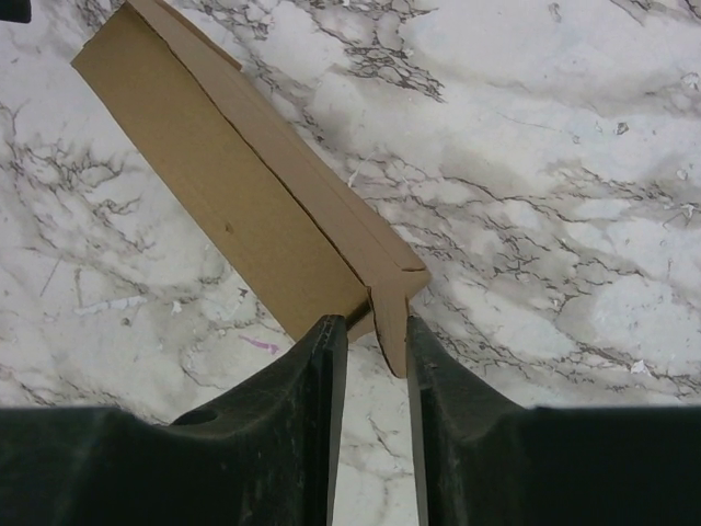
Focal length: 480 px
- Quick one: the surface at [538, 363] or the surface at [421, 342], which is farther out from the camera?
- It would be the surface at [538, 363].
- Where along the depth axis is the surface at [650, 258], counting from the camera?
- Approximately 247 mm.
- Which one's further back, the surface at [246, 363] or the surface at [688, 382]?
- The surface at [246, 363], by depth.
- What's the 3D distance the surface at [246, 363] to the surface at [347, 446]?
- My estimate is 80 mm.
